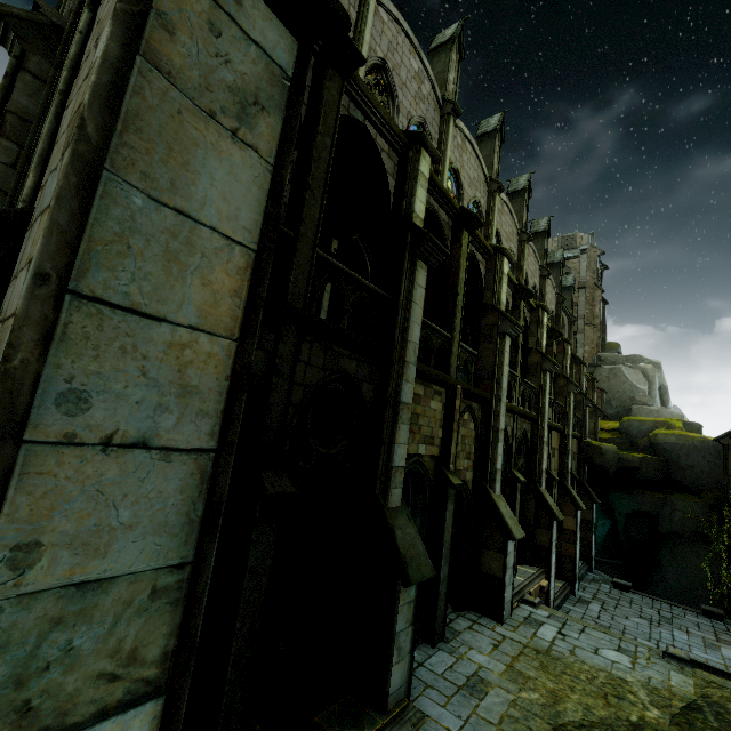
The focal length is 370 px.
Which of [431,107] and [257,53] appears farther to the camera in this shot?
[431,107]

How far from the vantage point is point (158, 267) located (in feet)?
5.71

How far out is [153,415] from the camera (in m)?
1.72

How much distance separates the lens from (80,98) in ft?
9.63

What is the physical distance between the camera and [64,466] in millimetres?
1462

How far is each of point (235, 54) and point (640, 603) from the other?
90.6 feet

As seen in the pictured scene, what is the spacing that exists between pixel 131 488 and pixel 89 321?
0.75 meters

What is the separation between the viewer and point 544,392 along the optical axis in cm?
1709

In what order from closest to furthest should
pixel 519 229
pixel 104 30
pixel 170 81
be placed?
pixel 170 81
pixel 104 30
pixel 519 229

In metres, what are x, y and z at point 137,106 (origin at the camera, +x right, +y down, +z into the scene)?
(-1.05, -1.19, 1.68)

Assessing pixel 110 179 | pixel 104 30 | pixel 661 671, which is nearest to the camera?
pixel 110 179

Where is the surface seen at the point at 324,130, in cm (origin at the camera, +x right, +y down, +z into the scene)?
(-73, -424, 661)

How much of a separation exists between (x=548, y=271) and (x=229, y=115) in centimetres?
3275

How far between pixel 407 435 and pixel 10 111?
854cm

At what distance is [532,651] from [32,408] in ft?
39.9

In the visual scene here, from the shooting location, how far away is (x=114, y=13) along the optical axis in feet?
5.26

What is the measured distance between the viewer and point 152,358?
5.64 ft

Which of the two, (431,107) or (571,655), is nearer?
(571,655)

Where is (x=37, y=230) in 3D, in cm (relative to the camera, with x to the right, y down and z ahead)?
(-250, -103, 278)

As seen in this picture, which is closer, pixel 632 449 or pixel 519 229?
pixel 519 229

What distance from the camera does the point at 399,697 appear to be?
6.62m

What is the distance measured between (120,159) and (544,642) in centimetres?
1330

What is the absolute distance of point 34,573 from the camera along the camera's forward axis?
1391mm
